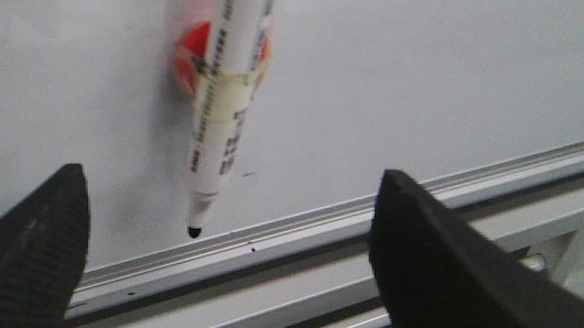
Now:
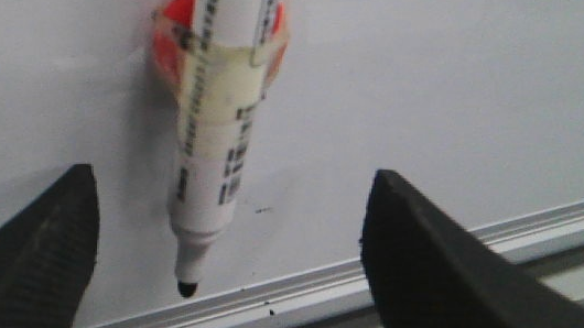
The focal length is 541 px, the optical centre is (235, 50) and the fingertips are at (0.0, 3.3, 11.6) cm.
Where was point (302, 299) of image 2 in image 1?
[278, 239]
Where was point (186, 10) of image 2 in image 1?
[201, 43]
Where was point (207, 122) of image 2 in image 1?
[214, 121]
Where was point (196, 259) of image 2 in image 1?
[202, 211]
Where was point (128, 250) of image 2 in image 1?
[149, 204]
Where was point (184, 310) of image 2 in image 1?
[189, 248]
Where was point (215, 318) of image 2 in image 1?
[209, 255]
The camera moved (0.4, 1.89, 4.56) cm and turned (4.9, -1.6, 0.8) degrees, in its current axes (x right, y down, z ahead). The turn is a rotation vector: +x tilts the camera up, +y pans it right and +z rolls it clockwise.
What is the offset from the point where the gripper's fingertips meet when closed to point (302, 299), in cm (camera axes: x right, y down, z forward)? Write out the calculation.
In image 1: (278, 239)
Lens distortion: small
Without the rotation = (278, 239) rotated by (-4.9, 1.6, -0.8) degrees = (298, 292)
Parallax in y = 292 − 299 = -7 px, too small to triangulate
Depth by eye ≈ 17.6 cm
Right of the camera = (x − centre x) × depth / focal length = (302 − 235) × 17.6 / 541 = 2.2 cm
Down from the camera = (y − centre y) × depth / focal length = (299 − 50) × 17.6 / 541 = 8.1 cm
Offset = (right, down, depth) − fingertips = (2.2, 8.1, 17.6) − (0.0, 3.3, 11.6) = (2.2, 4.8, 6.0) cm
Between the fingers? no
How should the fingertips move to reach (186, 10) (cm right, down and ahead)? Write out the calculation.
In image 1: (201, 43)
Lens distortion: small
Without the rotation = (201, 43) rotated by (-4.9, 1.6, -0.8) degrees = (216, 90)
Parallax in y = 90 − 10 = 80 px
Pixels from centre = 90 − 50 = 40 px
Depth = (focal length × move down − pixels from centre × move ahead) / parallax = (541 × 1.89 − 40 × 4.56) / 80 = (1022.49 − 182.4) / 80 = 840.09 / 80 = 10.5 cm
Right of the camera = (x − centre x) × depth / focal length = (186 − 235) × 10.5 / 541 = -1.0 cm
Down from the camera = (y − centre y) × depth / focal length = (10 − 50) × 10.5 / 541 = -0.8 cm
Offset = (right, down, depth) − fingertips = (-1.0, -0.8, 10.5) − (0.0, 3.3, 11.6) = (-1.0, -4.1, -1.1) cm
Between the fingers? no
